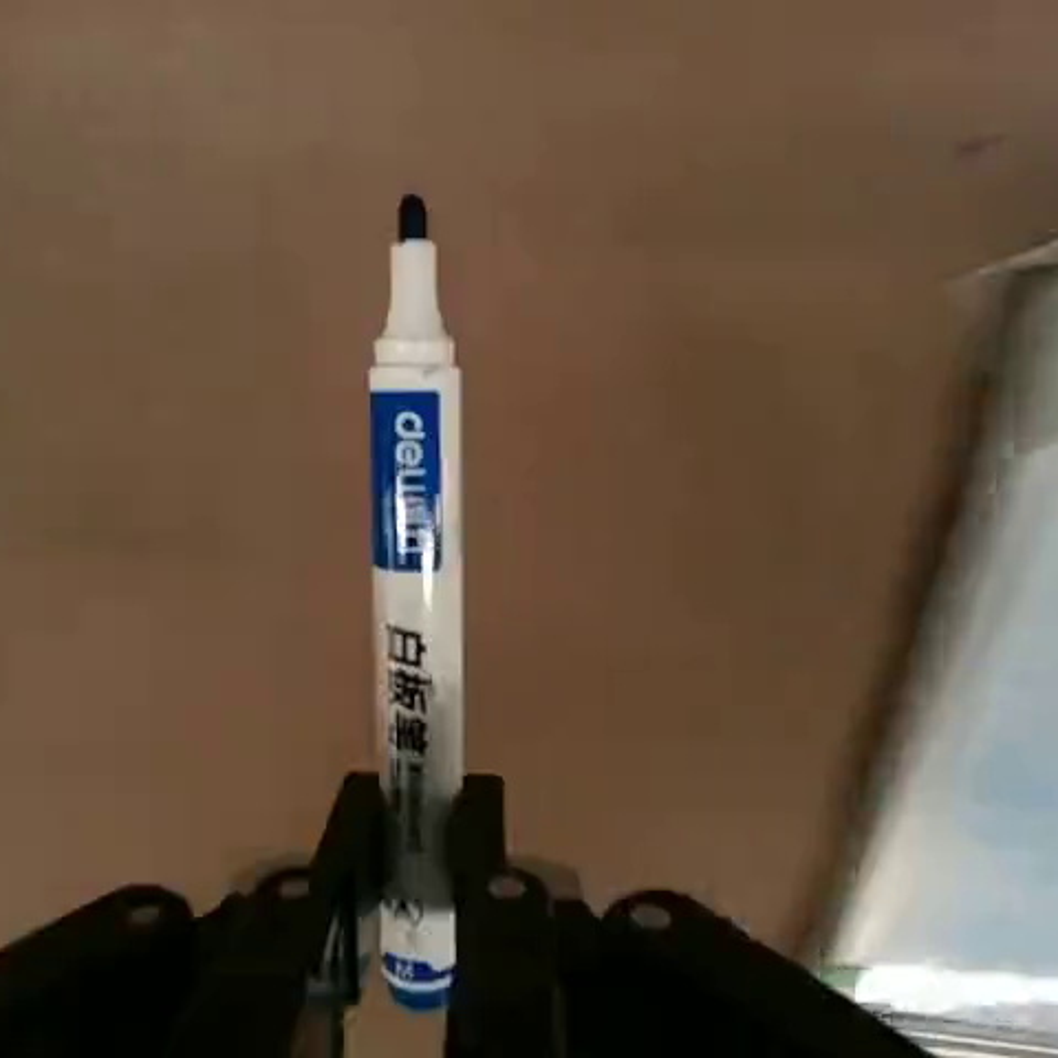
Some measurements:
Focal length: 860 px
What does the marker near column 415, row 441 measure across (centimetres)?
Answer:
1.4 centimetres or so.
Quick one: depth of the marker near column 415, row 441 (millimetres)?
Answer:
I'd estimate 127 millimetres.
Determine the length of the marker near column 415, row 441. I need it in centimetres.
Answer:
around 13.2 centimetres
